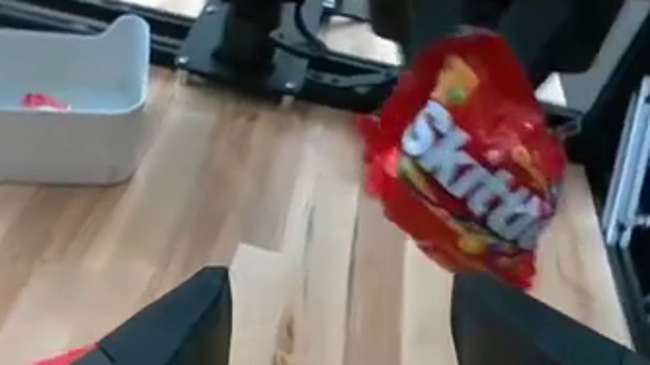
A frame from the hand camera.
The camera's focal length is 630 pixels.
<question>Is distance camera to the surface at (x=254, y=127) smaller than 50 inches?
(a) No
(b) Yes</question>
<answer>(b)</answer>
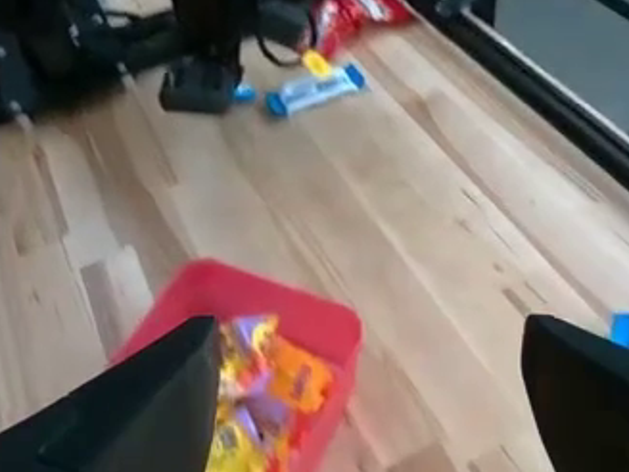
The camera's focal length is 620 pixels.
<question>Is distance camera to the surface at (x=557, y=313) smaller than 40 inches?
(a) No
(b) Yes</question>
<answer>(b)</answer>
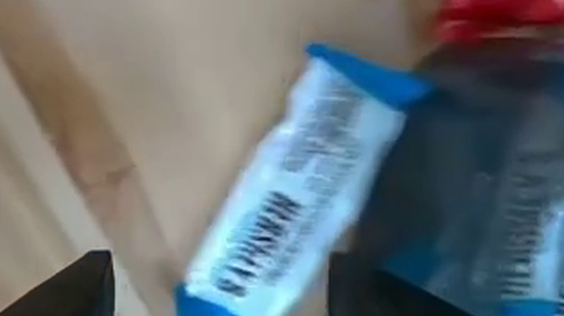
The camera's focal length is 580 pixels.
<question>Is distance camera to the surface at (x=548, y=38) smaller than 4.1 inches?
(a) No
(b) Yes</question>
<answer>(a)</answer>
